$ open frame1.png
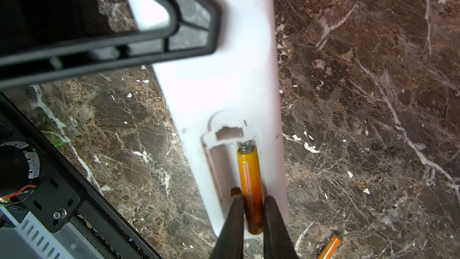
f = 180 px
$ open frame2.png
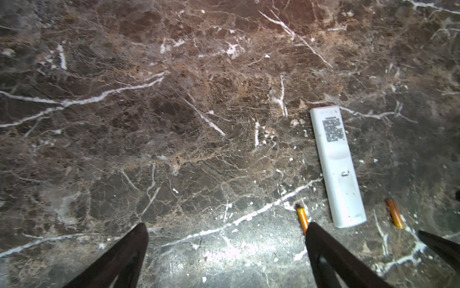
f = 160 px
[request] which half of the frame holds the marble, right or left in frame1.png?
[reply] right
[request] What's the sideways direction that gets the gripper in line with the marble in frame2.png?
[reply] left
